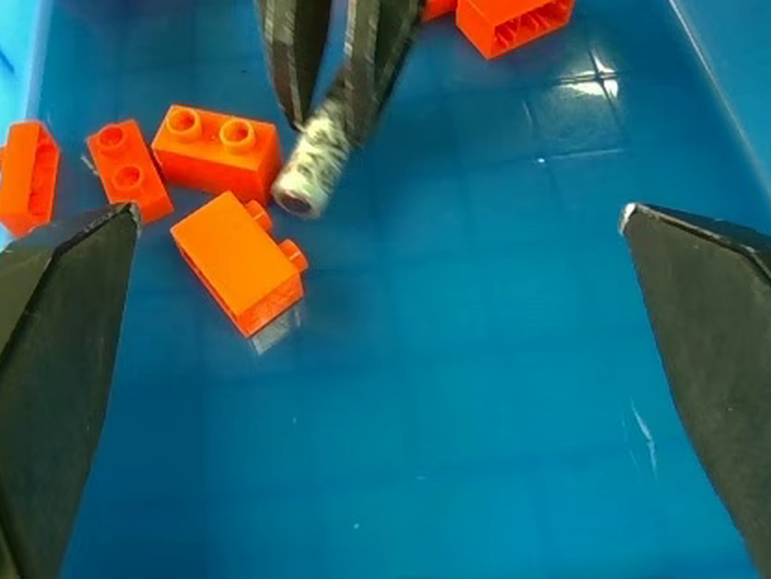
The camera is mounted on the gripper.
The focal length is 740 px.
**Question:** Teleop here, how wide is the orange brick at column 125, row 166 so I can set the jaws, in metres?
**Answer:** 0.015

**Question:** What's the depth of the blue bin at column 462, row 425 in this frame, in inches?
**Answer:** 6.8

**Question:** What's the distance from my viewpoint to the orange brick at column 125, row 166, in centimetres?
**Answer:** 20.2

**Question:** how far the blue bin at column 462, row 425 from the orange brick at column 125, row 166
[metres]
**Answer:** 0.111

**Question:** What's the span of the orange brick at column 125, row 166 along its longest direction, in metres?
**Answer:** 0.030

